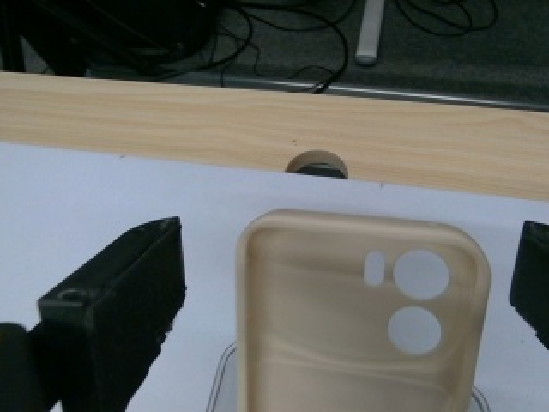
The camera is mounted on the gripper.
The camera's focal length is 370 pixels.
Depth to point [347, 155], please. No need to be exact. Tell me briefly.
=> The depth of point [347, 155] is 27 centimetres.
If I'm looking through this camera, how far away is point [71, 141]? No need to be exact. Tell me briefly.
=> The estimated depth of point [71, 141] from the camera is 32 centimetres.
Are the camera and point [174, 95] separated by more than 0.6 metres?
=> No.
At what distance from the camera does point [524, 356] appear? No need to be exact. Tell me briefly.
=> Relative to the camera, point [524, 356] sits at a depth of 18 centimetres.
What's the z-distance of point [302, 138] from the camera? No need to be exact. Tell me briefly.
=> The camera sees point [302, 138] at a depth of 28 centimetres.
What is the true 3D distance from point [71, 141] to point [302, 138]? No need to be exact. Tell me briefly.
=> As the crow flies, point [71, 141] to point [302, 138] is 19 centimetres.
